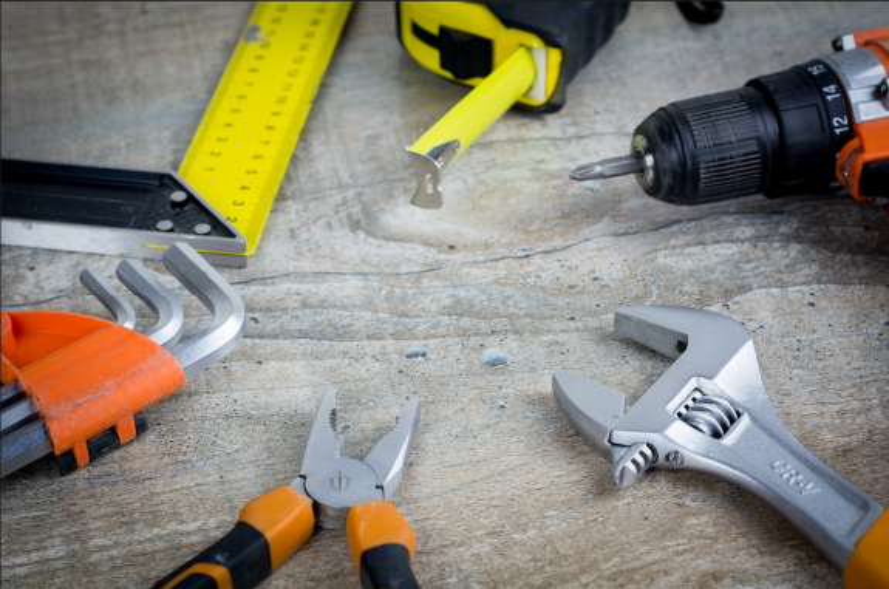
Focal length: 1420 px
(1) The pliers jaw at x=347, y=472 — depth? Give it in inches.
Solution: Somewhere near 19.0 inches.
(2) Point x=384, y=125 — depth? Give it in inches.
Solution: Somewhere near 25.7 inches.
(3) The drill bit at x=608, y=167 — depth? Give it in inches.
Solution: Somewhere near 22.6 inches.
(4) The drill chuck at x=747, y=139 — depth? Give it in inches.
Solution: Somewhere near 22.2 inches.
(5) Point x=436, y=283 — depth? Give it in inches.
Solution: Somewhere near 22.6 inches.
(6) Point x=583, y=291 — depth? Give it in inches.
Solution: Somewhere near 22.5 inches.
